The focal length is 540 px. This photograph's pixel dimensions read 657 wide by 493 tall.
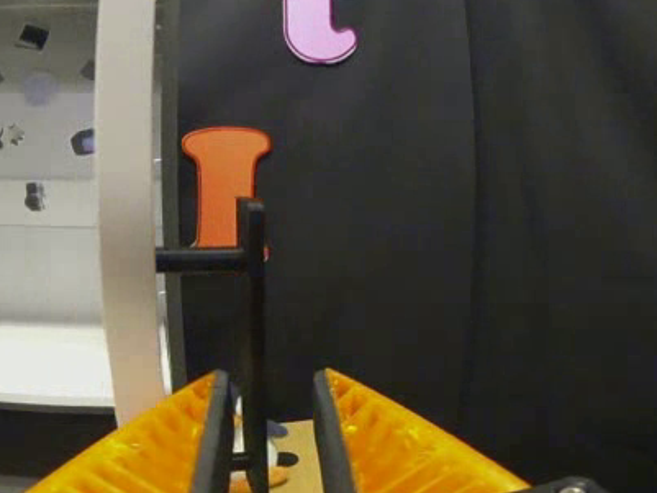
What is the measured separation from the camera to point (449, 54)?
1.063m

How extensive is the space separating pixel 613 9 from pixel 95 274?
3.358 feet

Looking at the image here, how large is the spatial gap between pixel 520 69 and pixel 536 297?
548 millimetres

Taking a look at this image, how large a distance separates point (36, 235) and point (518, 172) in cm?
92.5

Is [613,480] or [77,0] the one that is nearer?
[77,0]

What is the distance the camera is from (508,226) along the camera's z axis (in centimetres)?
112.0

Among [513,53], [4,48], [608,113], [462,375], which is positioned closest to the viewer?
[4,48]

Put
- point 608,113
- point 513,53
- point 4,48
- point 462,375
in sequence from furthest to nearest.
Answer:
point 462,375 > point 513,53 > point 608,113 > point 4,48

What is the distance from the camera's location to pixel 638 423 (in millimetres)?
861

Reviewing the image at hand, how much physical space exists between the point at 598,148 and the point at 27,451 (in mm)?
1085

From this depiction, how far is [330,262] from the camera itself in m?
1.089

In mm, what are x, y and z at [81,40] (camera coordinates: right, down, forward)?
(-345, -321, 638)

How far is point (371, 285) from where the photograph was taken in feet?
3.647

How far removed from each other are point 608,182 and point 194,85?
82.6 cm

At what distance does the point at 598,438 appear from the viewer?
3.064 ft

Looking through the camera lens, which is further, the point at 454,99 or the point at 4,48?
the point at 454,99

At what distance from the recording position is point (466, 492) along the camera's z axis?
9.2 centimetres

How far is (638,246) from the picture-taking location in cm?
86.9

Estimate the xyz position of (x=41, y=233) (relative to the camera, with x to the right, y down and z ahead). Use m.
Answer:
(-0.386, -0.007, 0.658)

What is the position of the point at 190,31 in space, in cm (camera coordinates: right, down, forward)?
(-26.9, -47.9, 94.9)

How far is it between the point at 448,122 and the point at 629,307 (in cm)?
57.4

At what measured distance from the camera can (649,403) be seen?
84.4cm
